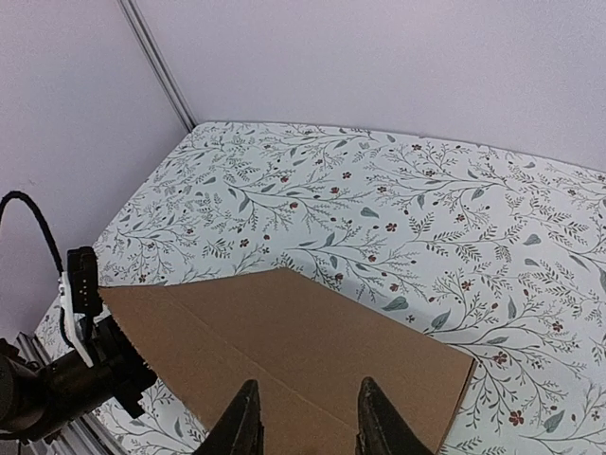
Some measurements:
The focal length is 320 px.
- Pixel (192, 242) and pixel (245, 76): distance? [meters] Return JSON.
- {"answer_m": 0.388}
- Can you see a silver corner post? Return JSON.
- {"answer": true}
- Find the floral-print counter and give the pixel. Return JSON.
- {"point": [399, 199]}
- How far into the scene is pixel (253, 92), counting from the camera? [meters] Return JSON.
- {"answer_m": 0.698}
